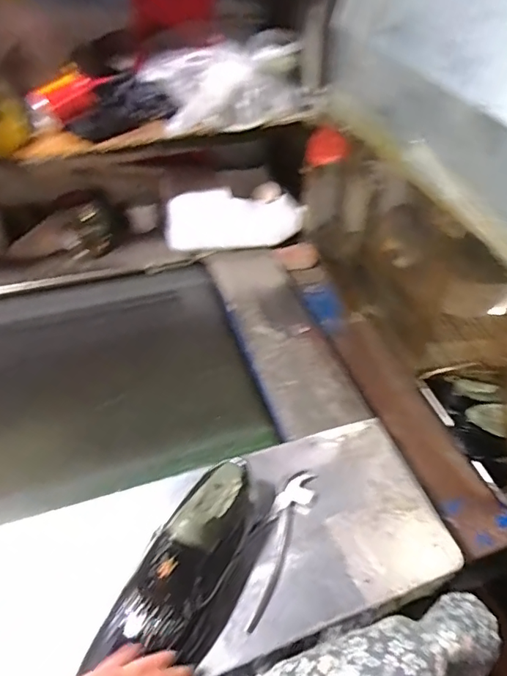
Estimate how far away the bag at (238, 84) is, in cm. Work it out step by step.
Endpoints: (136, 77), (301, 42)
Actual size: about 28.6 cm
Size in the image = sqrt((301 - 136)^2 + (77 - 42)^2) = 169 px
Focal length: about 500 px
Distance = focal length * actual size / size in the image = 500 * 28.6 / 169 = 84.6 cm
